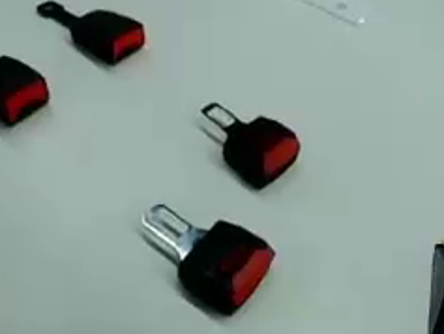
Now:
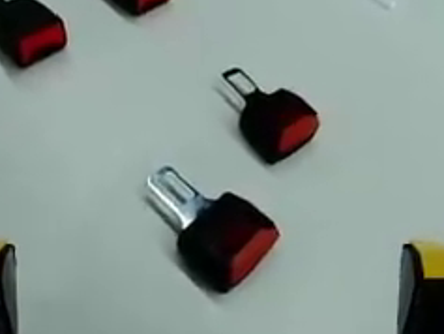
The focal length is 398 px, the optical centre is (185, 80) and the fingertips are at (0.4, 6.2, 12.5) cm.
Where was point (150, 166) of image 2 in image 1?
[143, 205]
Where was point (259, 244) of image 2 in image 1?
[257, 266]
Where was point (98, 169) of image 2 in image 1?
[92, 214]
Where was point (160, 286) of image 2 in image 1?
[163, 314]
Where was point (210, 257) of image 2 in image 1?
[211, 283]
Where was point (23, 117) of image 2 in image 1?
[14, 173]
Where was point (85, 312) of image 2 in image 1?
out of view
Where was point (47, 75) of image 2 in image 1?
[33, 131]
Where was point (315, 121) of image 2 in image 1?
[296, 142]
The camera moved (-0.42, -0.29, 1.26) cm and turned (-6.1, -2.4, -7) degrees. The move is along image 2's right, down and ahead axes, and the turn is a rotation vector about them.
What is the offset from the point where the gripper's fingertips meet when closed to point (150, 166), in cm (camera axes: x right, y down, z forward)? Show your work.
In image 1: (143, 205)
Lens distortion: too large to triangulate
Depth by eye ~ 29.0 cm
Right of the camera = (x - centre x) * depth / focal length = (150 - 185) * 29.0 / 398 = -2.6 cm
Down from the camera = (y - centre y) * depth / focal length = (166 - 80) * 29.0 / 398 = 6.3 cm
From the fingertips = (right, down, depth) - fingertips = (-2.6, 6.3, 29.0) - (0.4, 6.2, 12.5) = (-3.0, 0.1, 16.5) cm
Is that point where the fingertips would close? no
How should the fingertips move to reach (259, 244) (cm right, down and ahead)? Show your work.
In image 1: (257, 266)
Lens distortion: too large to triangulate
Depth by eye ~ 23.1 cm
Right of the camera ~ 4.6 cm
Down from the camera ~ 10.3 cm
From the fingertips = (right, down, depth) - fingertips = (4.6, 10.3, 23.1) - (0.4, 6.2, 12.5) = (4.2, 4.1, 10.6) cm
Is that point where the fingertips would close? no
